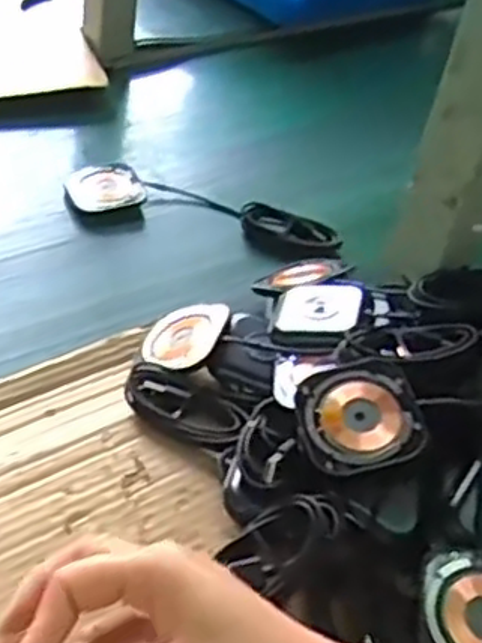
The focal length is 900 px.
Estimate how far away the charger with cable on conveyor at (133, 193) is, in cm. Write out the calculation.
Opposite edges: (66, 181), (341, 241)
Actual size: about 22.6 cm
Apparent size = sqrt((341 - 66)^2 + (241 - 181)^2) = 281 px
Distance from the camera = focal length * actual size / apparent size = 900 * 22.6 / 281 = 72.4 cm
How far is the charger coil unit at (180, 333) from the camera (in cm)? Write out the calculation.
Opposite edges: (141, 359), (228, 307)
Actual size: about 6.5 cm
Apparent size = sqrt((228 - 141)^2 + (359 - 307)^2) = 101 px
Distance from the camera = focal length * actual size / apparent size = 900 * 6.5 / 101 = 57.9 cm
